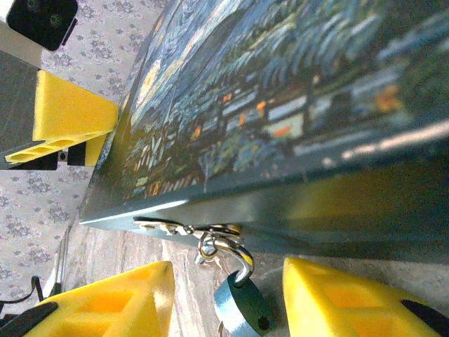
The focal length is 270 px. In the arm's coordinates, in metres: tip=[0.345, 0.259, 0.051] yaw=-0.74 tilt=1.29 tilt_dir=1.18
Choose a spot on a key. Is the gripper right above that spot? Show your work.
Key: pixel (242, 309)
Spot straight below the gripper: (239, 275)
Gap right in the image ≈ -0.007 m
Gap up in the image ≈ -0.009 m
Image right, in the arm's axes = (cos(yaw), sin(yaw)) = (cos(-0.74), sin(-0.74)) = (0.738, -0.674)
Image up, in the arm's axes = (-sin(yaw), cos(yaw)) = (0.674, 0.738)
Move = gap right × image right + gap up × image up = -0.007 × (0.738, -0.674) + (-0.009) × (0.674, 0.738) = (-0.011, -0.002) m
New position = tip + move = (0.345, 0.259) + (-0.011, -0.002) = (0.334, 0.257) m
Length of the move = √((-0.011)² + (-0.002)²) = 0.011 m
Lined up (within 0.02 m)? 0.011 < 0.02, so yes
